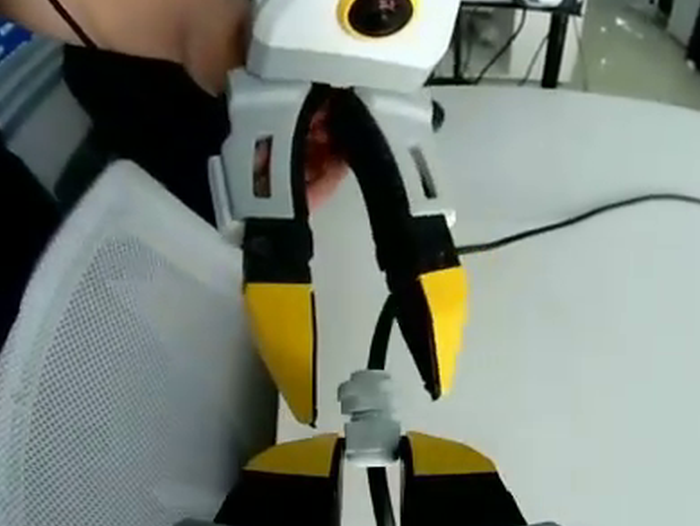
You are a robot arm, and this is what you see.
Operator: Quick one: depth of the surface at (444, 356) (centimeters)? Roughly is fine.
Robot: ~13cm.
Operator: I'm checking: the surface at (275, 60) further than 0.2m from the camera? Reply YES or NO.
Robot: NO.
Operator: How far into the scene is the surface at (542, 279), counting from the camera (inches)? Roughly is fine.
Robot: ~12in.
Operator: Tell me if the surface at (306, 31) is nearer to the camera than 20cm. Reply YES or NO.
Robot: YES.
